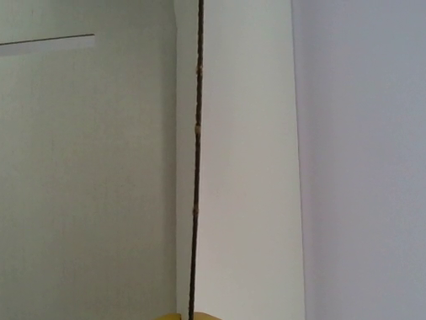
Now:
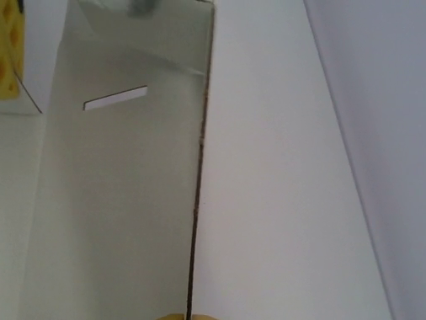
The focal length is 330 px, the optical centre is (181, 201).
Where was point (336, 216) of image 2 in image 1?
[278, 214]
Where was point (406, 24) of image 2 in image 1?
[380, 32]
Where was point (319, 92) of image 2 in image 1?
[287, 80]
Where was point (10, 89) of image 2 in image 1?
moved
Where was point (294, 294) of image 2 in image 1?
[227, 291]
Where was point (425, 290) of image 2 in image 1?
[338, 295]
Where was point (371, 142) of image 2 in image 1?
[322, 145]
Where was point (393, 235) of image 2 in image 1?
[322, 239]
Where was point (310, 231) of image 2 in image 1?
[253, 226]
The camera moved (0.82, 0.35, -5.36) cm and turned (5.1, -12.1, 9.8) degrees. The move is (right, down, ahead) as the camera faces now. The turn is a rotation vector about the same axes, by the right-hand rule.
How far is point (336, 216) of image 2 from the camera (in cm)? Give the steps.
Same point in image 1: (278, 214)
Lens distortion: small
With the camera's turn undone = (278, 214) rotated by (-5.1, 12.1, -9.8) degrees = (364, 221)
Parallax in x = 364 - 336 = 28 px
Pixels from centre = 364 - 181 = 183 px
Depth = (focal length × move right - pixels from centre × move ahead) / parallax = (330 × 0.82 - 183 × (-5.36)) / 28 = (270.6 - (-980.88)) / 28 = 1251.48 / 28 = 44.7 cm
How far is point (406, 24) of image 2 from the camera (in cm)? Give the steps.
Same point in image 1: (380, 32)
Lens distortion: small
With the camera's turn undone = (380, 32) rotated by (-5.1, 12.1, -9.8) degrees = (441, 4)
Parallax in x = 441 - 406 = 35 px
Pixels from centre = 441 - 181 = 260 px
Depth = (focal length × move right - pixels from centre × move ahead) / parallax = (330 × 0.82 - 260 × (-5.36)) / 35 = (270.6 - (-1393.6)) / 35 = 1664.2 / 35 = 47.5 cm
